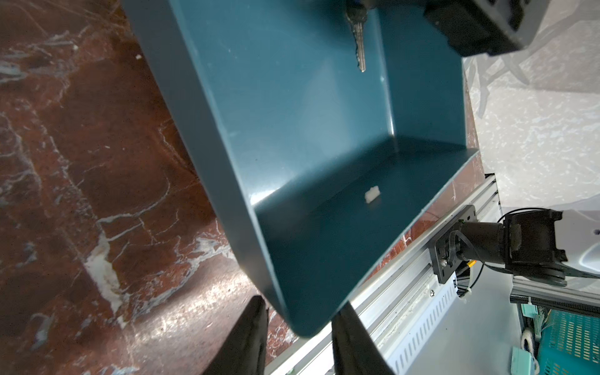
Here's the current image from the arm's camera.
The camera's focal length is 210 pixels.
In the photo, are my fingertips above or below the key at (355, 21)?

The fingertips appear below the key at (355, 21) in the photo.

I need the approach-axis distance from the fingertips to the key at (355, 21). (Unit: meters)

Moving straight along its axis, the tool tip reaches the level of the key at (355, 21) after 0.137 meters.

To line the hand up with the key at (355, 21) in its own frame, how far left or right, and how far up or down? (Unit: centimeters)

The alignment correction needed for the key at (355, 21) in the gripper frame is 4.4 centimeters right and 12.2 centimeters up.

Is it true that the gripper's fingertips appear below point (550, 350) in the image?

No.

